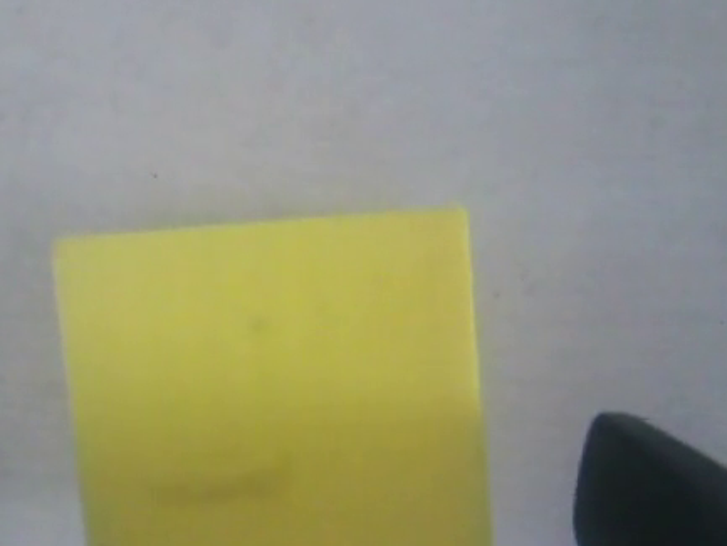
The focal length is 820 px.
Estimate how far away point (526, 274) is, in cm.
17.7
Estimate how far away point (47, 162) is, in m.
0.179
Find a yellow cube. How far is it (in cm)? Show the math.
Location: (276, 375)
Edges: (75, 439), (479, 407)
Apparent span = sqrt((479 - 75)^2 + (439 - 407)^2) = 405 px
Actual span: about 5.5 cm
Depth = focal length * actual span / apparent span = 820 * 5.5 / 405 = 11.1 cm
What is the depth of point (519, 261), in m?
0.177
